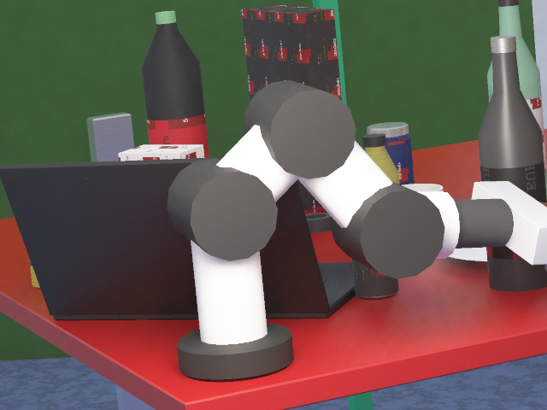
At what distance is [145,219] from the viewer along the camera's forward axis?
94.98 inches

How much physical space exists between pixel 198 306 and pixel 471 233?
307 mm

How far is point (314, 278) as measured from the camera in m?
2.400

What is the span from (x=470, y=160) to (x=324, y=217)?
535 millimetres

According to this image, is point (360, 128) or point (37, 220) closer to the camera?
point (37, 220)

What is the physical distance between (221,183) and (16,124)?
388.5cm

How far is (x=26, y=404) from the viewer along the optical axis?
5.634 metres

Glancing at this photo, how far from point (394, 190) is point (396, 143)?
76.3 centimetres

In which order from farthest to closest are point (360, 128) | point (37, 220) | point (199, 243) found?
1. point (360, 128)
2. point (37, 220)
3. point (199, 243)

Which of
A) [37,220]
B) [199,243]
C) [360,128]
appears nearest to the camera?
[199,243]

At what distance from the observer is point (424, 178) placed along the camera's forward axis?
3.280m

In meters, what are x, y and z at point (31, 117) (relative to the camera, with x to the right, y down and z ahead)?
(-0.697, -0.252, 5.973)

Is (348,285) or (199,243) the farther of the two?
(348,285)

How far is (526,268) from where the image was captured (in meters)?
2.469

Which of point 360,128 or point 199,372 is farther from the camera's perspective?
point 360,128

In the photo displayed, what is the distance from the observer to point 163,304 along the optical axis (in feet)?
8.160

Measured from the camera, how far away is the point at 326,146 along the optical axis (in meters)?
2.191

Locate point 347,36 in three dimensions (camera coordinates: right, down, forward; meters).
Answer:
(0.206, -0.471, 5.798)

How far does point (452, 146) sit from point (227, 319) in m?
1.408

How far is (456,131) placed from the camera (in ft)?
19.053

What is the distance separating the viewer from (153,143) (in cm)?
310.1

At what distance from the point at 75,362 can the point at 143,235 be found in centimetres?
365.2

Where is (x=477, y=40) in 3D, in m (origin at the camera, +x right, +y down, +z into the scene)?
(0.564, -0.455, 5.749)
